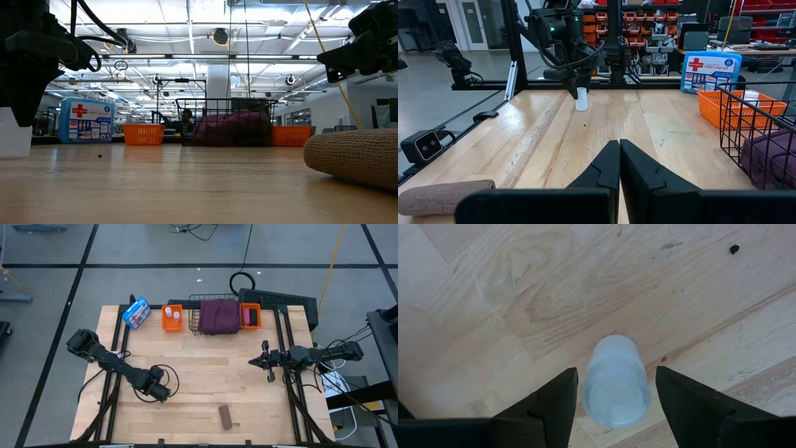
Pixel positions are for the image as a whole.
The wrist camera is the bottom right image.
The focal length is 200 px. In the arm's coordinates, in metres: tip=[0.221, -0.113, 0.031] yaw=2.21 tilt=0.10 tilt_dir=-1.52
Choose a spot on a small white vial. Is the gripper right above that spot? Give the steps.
Small white vial: pixel (615, 382)
Going straight down, the gripper lands at: (617, 372)
Offset right in the picture ≈ 0.000 m
Offset up in the picture ≈ 0.001 m
Picture right, in the arm's axes = (cos(yaw), sin(yaw)) = (cos(2.21), sin(2.21)) = (-0.597, 0.803)
Picture up, in the arm's axes = (-sin(yaw), cos(yaw)) = (-0.803, -0.597)
Move = offset right × picture right + offset up × picture up = 0.000 × (-0.597, 0.803) + 0.001 × (-0.803, -0.597) = (-0.001, -0.001) m
Goal = tip + move = (0.221, -0.113) + (-0.001, -0.001) = (0.220, -0.114) m
Distance to move = √((-0.001)² + (-0.001)²) = 0.001 m
Lined up (within 0.02 m)? 0.001 < 0.02, so yes
